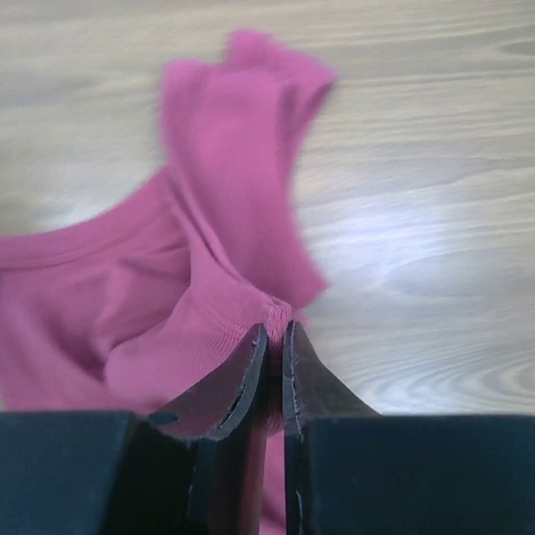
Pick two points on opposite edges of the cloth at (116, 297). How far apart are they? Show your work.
True size ≈ 24.2 cm
Edge pixels: (2, 397), (303, 136)
Size in the image = √((303 − 2)² + (397 − 136)²) = 398 px
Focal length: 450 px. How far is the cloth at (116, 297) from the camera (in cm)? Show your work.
Depth = focal length × true size ÷ size in the image = 450 × 24.2 ÷ 398 = 27.4 cm
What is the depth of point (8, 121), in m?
0.28
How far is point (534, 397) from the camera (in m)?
0.28
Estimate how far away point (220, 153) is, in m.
0.27
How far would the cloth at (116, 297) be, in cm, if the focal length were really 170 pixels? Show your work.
Depth = focal length × true size ÷ size in the image = 170 × 24.2 ÷ 398 = 10.3 cm
